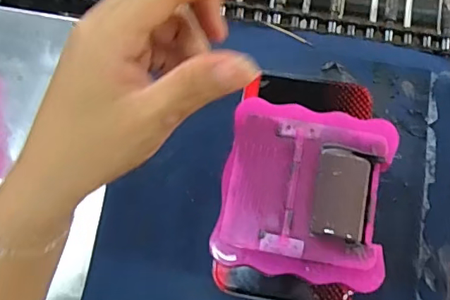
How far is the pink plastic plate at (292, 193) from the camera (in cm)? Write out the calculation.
Edge pixels: (303, 106), (304, 283)
Real span ≈ 11.2 cm
Apparent span = √((304 − 303)² + (283 − 106)²) = 177 px
Focal length ≈ 500 px
Distance from the camera = focal length × real span ÷ apparent span = 500 × 11.2 ÷ 177 = 31.6 cm
